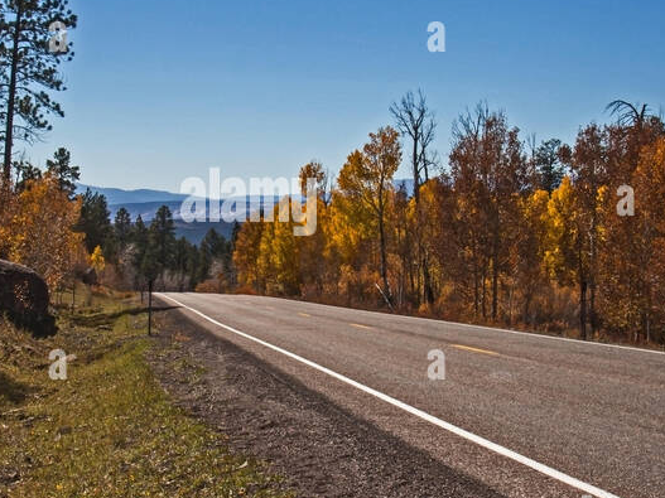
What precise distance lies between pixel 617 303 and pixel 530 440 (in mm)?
35073

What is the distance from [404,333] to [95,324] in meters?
17.4

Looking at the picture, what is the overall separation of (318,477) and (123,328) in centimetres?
2270

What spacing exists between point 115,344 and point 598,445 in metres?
18.5

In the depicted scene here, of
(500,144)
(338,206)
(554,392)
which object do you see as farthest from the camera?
(338,206)

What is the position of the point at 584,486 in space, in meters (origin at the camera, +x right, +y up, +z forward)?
(2.03, -1.95, 6.69)

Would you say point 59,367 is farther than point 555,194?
No

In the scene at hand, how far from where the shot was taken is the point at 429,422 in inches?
367

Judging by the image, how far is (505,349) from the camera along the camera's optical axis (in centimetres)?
1688

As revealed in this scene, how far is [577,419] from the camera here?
9.37 metres

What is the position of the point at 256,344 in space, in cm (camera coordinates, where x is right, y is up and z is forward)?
(-187, -229, 1869)

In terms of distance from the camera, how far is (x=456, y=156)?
4692 centimetres

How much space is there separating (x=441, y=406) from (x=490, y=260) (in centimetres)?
3731

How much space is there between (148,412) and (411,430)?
18.2ft

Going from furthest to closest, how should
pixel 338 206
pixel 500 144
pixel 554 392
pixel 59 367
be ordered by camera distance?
pixel 338 206 → pixel 500 144 → pixel 59 367 → pixel 554 392

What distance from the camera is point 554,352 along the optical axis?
16.7 metres

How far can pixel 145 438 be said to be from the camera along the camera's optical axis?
446 inches

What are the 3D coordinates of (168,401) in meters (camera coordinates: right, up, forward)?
(-2.84, -2.61, 13.21)

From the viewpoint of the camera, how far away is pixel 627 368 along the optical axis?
46.0 ft

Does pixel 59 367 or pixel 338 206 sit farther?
pixel 338 206

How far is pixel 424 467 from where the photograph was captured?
7501mm

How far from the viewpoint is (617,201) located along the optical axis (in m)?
40.3
